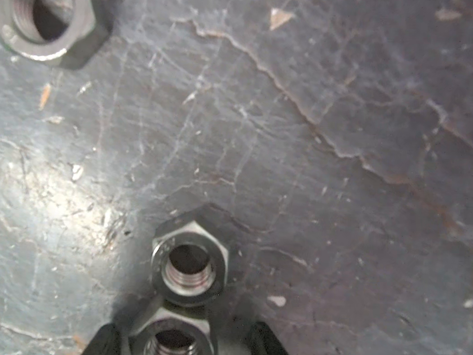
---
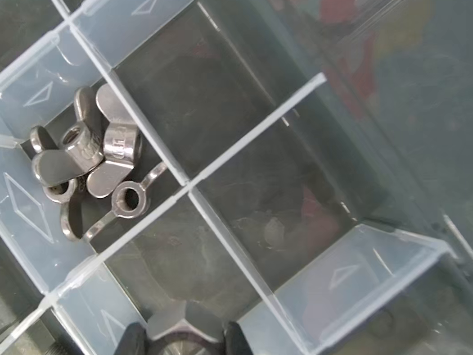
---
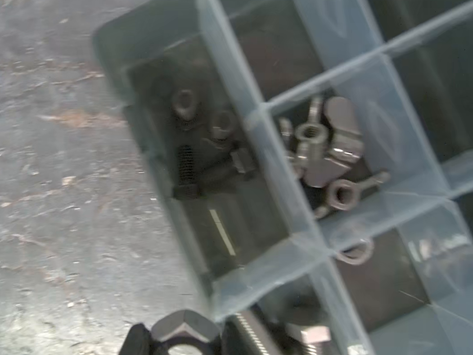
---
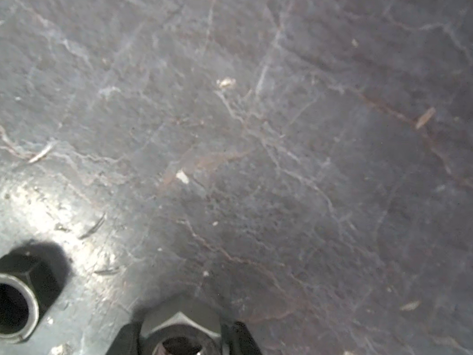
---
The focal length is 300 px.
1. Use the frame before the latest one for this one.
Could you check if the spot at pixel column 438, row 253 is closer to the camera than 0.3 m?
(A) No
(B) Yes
B
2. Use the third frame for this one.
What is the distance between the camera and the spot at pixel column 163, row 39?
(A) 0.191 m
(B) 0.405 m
A
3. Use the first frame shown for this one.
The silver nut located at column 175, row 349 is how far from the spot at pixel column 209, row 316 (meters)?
0.016 m
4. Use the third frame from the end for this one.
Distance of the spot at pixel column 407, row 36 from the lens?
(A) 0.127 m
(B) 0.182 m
B
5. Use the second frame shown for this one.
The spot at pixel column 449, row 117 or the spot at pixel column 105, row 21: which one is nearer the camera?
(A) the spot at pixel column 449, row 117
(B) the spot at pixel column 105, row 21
B
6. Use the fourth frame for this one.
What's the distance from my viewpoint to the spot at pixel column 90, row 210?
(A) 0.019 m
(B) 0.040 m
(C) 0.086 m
C
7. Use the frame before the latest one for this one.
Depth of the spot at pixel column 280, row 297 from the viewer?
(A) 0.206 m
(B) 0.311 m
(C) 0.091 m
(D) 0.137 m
A
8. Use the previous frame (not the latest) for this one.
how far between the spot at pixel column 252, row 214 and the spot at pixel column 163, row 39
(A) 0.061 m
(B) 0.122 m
B
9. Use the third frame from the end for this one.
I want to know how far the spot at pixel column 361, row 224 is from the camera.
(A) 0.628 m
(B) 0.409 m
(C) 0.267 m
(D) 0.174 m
D
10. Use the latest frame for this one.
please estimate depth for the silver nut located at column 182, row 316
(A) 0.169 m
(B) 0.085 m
B
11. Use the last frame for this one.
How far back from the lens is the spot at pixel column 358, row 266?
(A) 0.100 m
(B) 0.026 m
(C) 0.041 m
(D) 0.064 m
A
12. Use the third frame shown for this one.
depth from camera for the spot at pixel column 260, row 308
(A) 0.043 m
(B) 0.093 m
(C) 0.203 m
C
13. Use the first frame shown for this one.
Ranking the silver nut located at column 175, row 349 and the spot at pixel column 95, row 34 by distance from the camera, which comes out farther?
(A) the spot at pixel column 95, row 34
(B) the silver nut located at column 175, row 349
B
